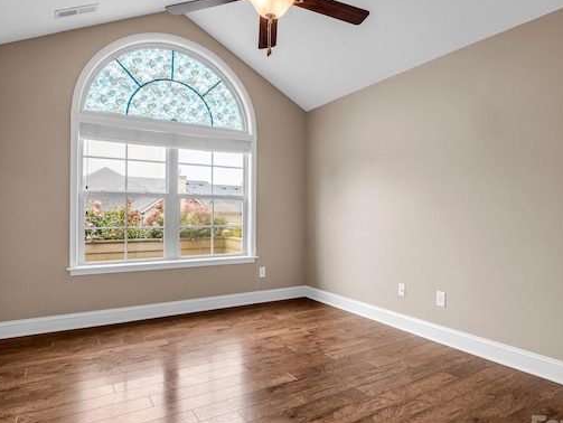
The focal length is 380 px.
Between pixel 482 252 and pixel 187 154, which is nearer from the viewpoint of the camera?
pixel 482 252

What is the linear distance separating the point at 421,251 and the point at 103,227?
3.07 metres

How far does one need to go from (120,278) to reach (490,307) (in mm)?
3328

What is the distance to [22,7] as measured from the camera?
2853mm

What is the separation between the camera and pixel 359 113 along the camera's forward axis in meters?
4.10

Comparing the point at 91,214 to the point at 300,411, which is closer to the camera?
the point at 300,411

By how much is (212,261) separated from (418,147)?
2.49 metres

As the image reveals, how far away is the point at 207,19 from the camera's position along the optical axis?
4007mm

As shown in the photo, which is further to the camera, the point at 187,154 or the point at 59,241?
the point at 187,154

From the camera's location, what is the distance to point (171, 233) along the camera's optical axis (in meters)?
4.17

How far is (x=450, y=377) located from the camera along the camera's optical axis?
254 centimetres

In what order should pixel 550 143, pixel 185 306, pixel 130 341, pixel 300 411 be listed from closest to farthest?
1. pixel 300 411
2. pixel 550 143
3. pixel 130 341
4. pixel 185 306

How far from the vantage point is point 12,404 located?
221 cm

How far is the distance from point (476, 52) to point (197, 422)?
3213mm

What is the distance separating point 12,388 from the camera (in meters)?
2.41

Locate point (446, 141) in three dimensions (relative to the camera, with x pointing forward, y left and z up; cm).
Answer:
(321, -139, 59)

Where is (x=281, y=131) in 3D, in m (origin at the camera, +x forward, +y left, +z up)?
(4.77, 0.00, 1.00)

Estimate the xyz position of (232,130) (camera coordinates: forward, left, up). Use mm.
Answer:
(4451, 568, 940)

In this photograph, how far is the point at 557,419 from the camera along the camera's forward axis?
201 cm

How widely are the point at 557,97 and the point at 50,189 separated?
4.08 metres

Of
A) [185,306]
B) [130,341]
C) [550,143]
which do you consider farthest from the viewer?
[185,306]

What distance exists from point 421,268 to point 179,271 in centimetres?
247

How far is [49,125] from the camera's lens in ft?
11.5
